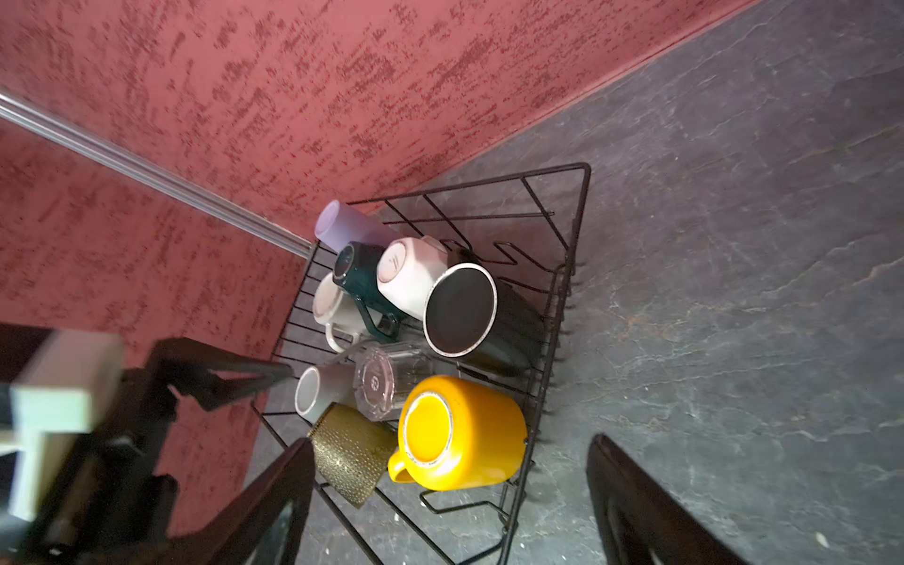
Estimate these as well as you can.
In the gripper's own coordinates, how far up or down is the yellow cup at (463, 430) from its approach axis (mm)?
In the end effector's frame, the vertical correction needed to align with the yellow cup at (463, 430) is 113 mm down.
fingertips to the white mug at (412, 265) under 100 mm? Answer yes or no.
No.
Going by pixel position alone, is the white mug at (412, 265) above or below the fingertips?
The white mug at (412, 265) appears above the fingertips in the image.
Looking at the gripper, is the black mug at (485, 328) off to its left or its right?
My answer: right.
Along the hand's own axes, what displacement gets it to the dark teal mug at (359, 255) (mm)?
Move the gripper 104 mm to the left, 71 mm down and 304 mm forward.
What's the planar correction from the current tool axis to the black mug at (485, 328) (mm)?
In the gripper's own frame, pointing the fingers straight at the black mug at (485, 328) calls for a shift of 33 mm to the right and 62 mm down.
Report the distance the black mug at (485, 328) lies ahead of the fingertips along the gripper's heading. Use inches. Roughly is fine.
The black mug at (485, 328) is 6 in ahead.
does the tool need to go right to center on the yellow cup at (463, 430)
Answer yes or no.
Yes.
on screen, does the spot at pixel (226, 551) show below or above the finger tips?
In the shot, the spot at pixel (226, 551) is below the finger tips.
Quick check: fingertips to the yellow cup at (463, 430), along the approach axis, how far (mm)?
About 98 mm, forward only.
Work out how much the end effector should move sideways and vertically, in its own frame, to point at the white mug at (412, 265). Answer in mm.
To center the white mug at (412, 265) on the tool axis, the gripper moves 31 mm to the left and 49 mm down.
